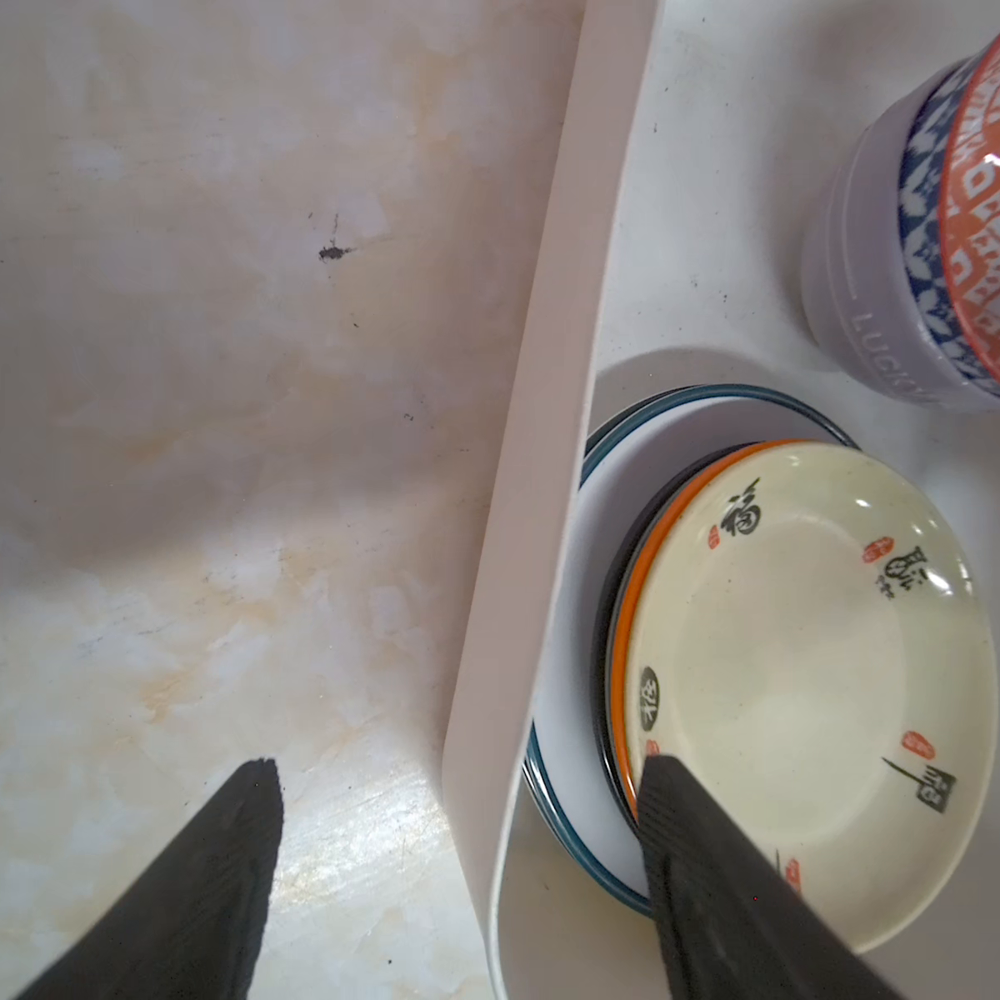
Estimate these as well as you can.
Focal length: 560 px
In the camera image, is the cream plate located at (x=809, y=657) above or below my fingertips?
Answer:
Above.
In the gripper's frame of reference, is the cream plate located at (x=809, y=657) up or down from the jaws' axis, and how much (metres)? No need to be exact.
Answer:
Down: 0.06 metres.
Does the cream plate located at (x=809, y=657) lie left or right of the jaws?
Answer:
Right.
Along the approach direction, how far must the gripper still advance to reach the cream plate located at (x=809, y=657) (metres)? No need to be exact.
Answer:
0.10 metres.
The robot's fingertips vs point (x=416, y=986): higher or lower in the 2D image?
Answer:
Higher.
